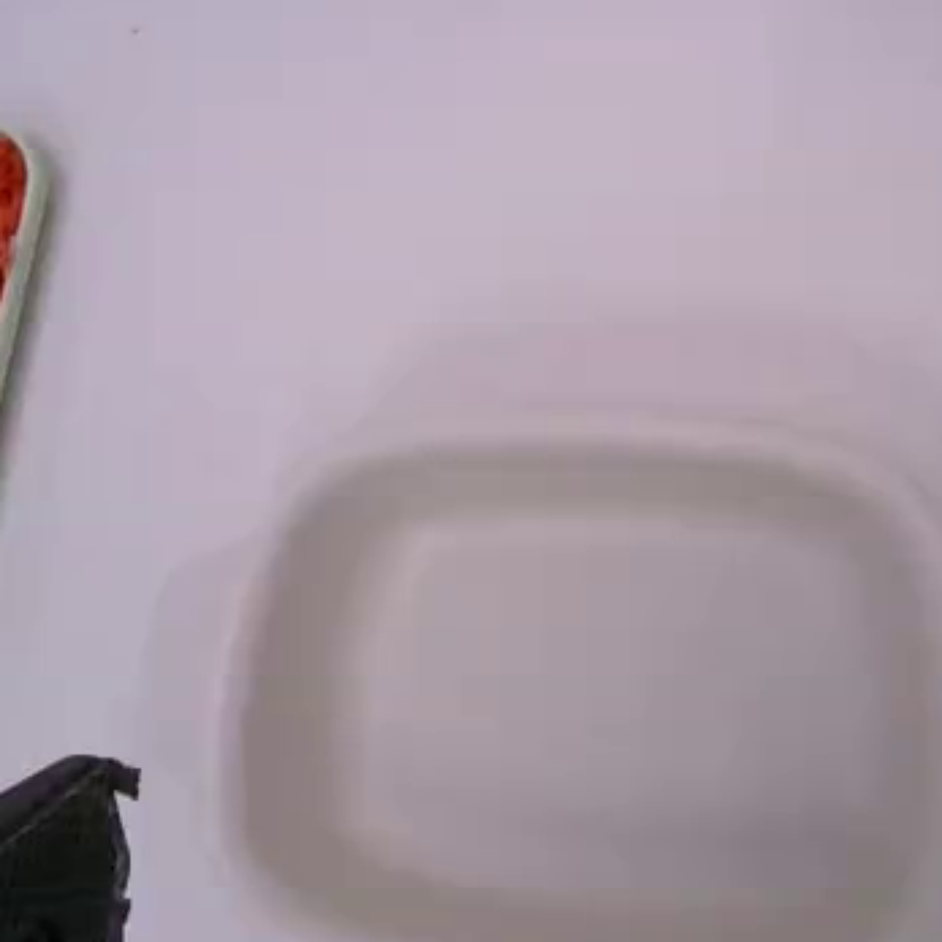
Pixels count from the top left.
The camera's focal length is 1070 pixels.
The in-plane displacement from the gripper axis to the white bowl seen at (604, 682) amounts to 1 centimeter to the left and 13 centimeters down.
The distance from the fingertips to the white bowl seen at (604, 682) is 21 centimeters.
